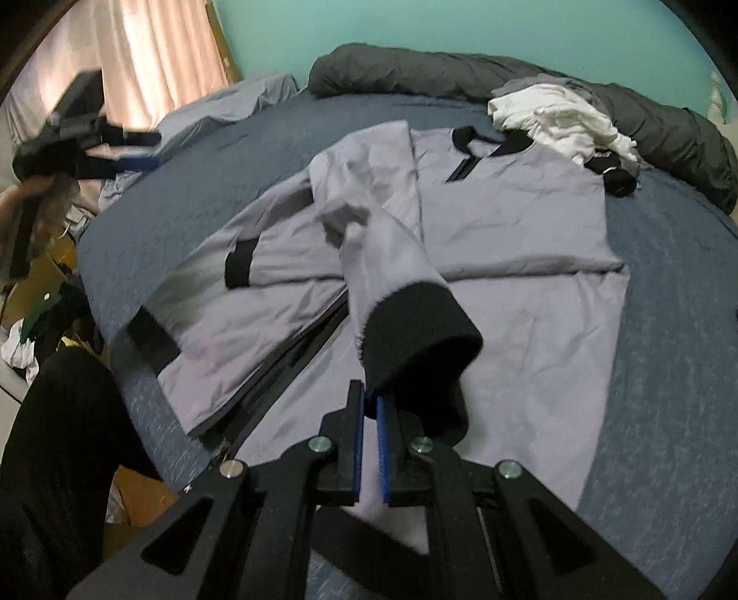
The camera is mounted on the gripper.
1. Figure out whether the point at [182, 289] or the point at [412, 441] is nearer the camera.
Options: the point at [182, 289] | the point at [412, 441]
the point at [412, 441]
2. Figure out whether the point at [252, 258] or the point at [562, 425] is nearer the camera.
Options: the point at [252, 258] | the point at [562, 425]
the point at [562, 425]
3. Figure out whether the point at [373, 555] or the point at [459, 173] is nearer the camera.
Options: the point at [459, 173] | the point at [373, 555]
the point at [373, 555]
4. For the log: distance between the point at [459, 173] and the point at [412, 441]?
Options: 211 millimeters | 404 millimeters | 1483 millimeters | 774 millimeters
404 millimeters
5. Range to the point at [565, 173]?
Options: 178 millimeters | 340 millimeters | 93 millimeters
340 millimeters
